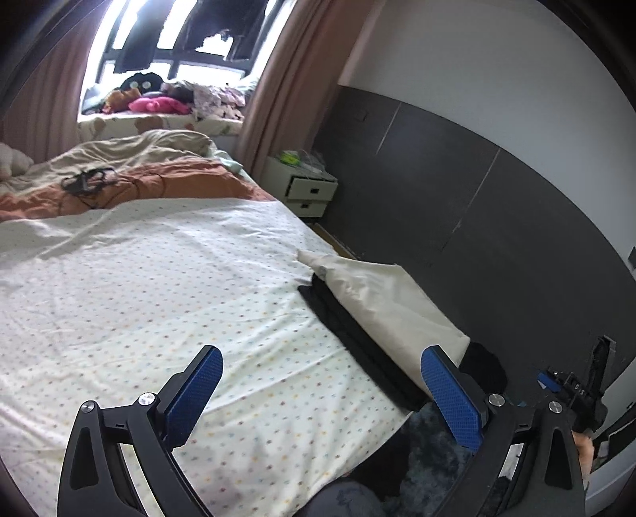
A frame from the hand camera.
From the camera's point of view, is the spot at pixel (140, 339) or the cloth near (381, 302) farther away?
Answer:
The cloth near (381, 302).
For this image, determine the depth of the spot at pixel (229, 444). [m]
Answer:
Approximately 0.293 meters.
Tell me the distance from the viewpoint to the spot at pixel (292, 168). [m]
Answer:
Approximately 1.530 meters.
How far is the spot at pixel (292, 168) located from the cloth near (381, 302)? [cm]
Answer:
Approximately 132.8 centimeters.
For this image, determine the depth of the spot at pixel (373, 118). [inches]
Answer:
Approximately 56.4 inches.
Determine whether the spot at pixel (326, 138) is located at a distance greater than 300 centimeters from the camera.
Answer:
No.
